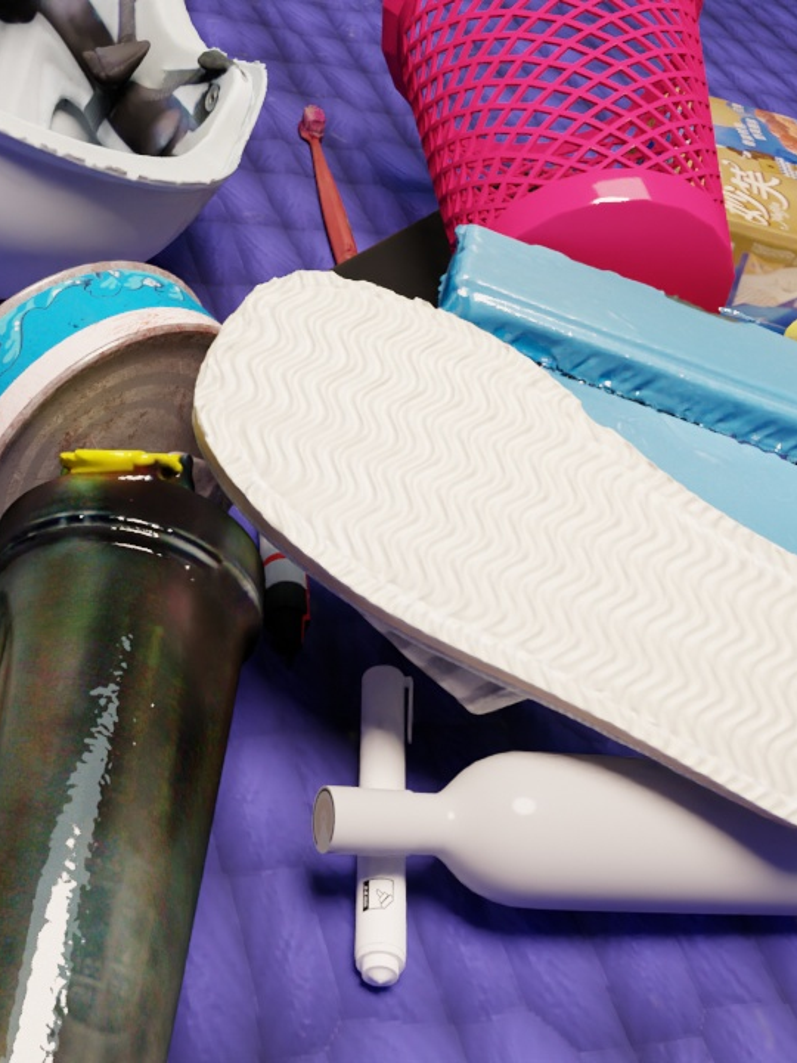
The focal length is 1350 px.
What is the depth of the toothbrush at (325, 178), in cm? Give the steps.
Opposite edges: (307, 105), (344, 261)
Actual size across the view ≈ 10.0 cm
Size in the image = √((344 − 307)² + (261 − 105)²) = 160 px
Depth = focal length × actual size / size in the image = 1350 × 10.0 / 160 = 84.4 cm
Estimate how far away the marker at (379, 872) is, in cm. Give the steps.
Opposite edges: (386, 665), (378, 987)
Actual size across the view ≈ 11.4 cm
Size in the image = √((386 − 378)² + (987 − 665)²) = 322 px
Depth = focal length × actual size / size in the image = 1350 × 11.4 / 322 = 47.8 cm
